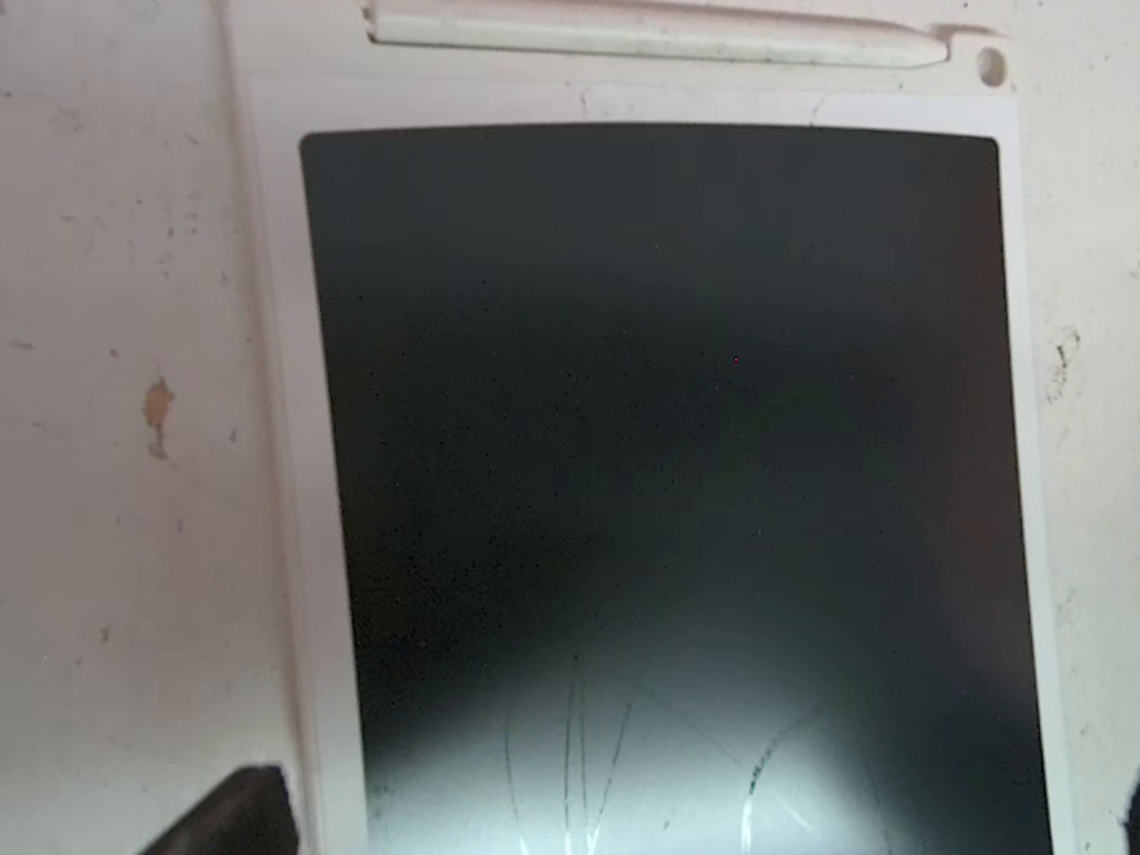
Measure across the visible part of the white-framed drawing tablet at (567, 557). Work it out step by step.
Physical size ~ 15.0 cm
Opposite edges: (286, 582), (1041, 516)
Size in the image = sqrt((1041 - 286)**2 + (582 - 516)**2) = 758 px
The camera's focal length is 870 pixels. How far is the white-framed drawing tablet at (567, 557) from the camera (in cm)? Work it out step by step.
Distance from the camera = focal length * physical size / size in the image = 870 * 15.0 / 758 = 17.2 cm
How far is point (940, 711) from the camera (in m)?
0.180
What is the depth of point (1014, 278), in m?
0.195
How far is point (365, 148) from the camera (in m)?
0.144
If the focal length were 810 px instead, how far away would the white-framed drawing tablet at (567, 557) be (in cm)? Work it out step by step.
Distance from the camera = focal length * physical size / size in the image = 810 * 15.0 / 758 = 16.0 cm
